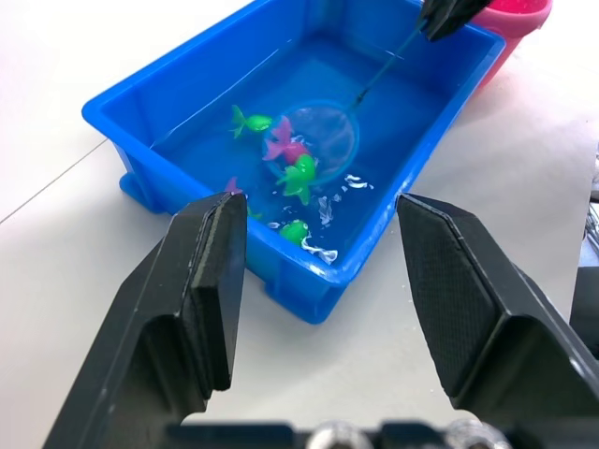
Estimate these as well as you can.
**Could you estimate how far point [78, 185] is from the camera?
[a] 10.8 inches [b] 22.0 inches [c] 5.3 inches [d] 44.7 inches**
[a]

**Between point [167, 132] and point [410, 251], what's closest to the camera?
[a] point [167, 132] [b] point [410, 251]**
[b]

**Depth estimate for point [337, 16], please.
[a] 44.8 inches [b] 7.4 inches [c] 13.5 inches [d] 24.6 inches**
[c]

